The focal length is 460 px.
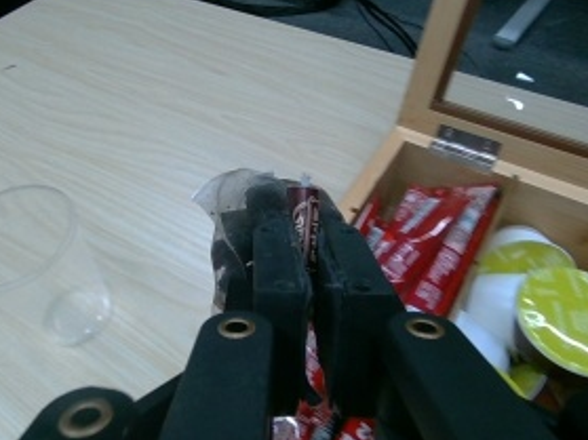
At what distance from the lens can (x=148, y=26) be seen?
54.1cm

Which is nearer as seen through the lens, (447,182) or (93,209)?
(447,182)

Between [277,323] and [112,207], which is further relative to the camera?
[112,207]

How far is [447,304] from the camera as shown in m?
0.229

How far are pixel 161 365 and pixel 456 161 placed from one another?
22.3 centimetres

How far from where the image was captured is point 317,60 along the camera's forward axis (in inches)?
19.12

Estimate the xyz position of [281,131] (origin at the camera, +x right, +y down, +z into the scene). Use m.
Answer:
(-0.012, -0.080, 0.417)

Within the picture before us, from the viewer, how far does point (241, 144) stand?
408 millimetres

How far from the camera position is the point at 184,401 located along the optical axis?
2.19 inches

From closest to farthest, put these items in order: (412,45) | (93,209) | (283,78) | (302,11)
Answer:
(93,209) < (283,78) < (412,45) < (302,11)

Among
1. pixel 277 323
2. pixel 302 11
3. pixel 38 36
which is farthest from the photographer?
pixel 302 11

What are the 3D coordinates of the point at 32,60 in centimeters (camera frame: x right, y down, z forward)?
(-30.0, -18.4, 50.6)

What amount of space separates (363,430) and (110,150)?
1.064ft

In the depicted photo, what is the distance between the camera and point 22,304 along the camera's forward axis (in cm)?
23.5

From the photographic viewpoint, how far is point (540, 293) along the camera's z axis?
21.5 centimetres

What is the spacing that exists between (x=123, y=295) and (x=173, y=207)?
0.275ft

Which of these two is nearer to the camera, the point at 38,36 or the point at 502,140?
the point at 502,140

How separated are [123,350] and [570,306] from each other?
0.822ft

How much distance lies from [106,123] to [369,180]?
284mm

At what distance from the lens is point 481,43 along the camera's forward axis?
1.690 metres

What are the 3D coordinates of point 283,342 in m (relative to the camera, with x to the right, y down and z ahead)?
(-0.002, 0.021, 0.079)

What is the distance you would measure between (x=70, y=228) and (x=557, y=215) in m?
0.274

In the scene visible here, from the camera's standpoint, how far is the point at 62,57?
506 millimetres
